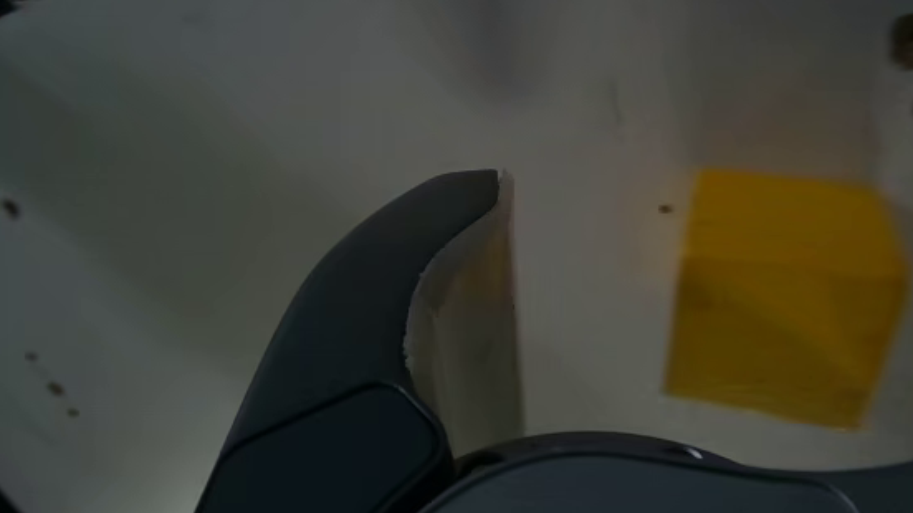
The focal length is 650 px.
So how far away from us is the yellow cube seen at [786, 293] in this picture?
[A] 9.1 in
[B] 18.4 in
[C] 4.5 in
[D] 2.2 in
C
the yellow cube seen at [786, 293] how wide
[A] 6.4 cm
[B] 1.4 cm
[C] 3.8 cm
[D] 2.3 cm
C
